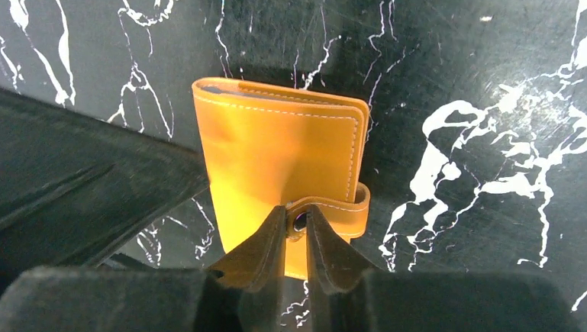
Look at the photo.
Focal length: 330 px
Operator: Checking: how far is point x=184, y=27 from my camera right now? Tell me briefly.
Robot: Point x=184, y=27 sits about 144 millimeters away.
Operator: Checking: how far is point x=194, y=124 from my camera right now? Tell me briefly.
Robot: Point x=194, y=124 sits about 173 millimeters away.
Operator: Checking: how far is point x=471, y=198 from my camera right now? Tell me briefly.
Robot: Point x=471, y=198 sits about 140 millimeters away.
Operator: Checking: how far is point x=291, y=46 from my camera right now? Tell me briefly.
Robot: Point x=291, y=46 sits about 132 millimeters away.
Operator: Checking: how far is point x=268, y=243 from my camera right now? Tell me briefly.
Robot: Point x=268, y=243 sits about 97 millimeters away.
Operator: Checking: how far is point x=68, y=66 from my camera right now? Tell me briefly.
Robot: Point x=68, y=66 sits about 182 millimeters away.
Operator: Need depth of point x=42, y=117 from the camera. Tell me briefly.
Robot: It's 82 millimeters away.
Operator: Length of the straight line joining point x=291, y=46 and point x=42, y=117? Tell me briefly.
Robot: Straight line: 87 millimeters.
